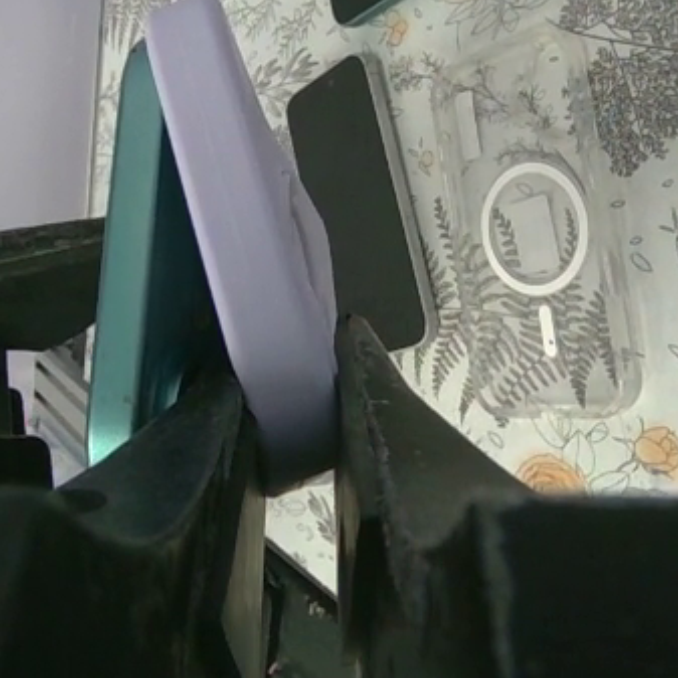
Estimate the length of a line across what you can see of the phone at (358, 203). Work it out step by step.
Actual size ≈ 14.4 cm
Edges: (327, 69), (392, 348)
Size in the image = √((392 − 327)² + (348 − 69)²) = 286 px
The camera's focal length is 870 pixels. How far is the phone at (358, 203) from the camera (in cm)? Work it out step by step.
Distance = focal length × actual size ÷ size in the image = 870 × 14.4 ÷ 286 = 43.8 cm
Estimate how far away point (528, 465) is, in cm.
36.3
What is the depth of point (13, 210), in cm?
78.0
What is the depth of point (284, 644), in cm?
50.2
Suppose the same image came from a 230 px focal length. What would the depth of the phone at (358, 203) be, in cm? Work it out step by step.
Distance = focal length × actual size ÷ size in the image = 230 × 14.4 ÷ 286 = 11.6 cm
